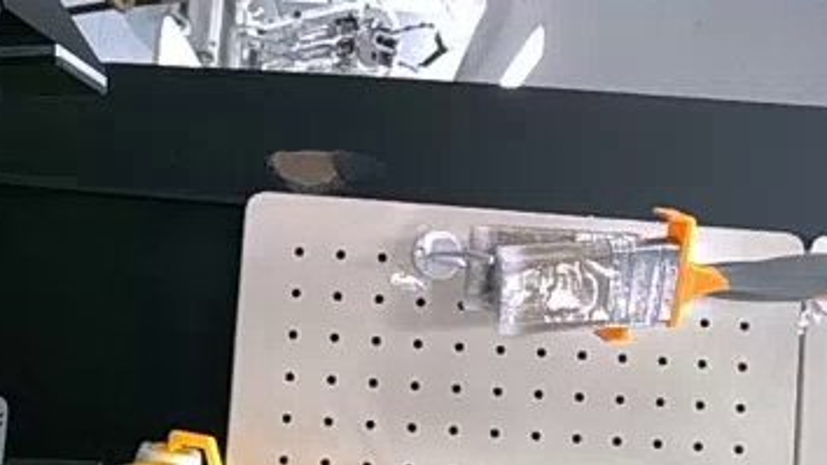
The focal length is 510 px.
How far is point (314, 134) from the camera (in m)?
0.398
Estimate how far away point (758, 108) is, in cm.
39.4
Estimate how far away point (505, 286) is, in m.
0.267
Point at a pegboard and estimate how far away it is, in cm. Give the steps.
Position in the image: (601, 449)
Edge pixels: (236, 366), (796, 409)
Span in the image = sqrt((796 - 236)^2 + (409 - 366)^2) = 562 px
Real span ≈ 39.8 cm
Depth = focal length * real span / span in the image = 510 * 39.8 / 562 = 36.1 cm
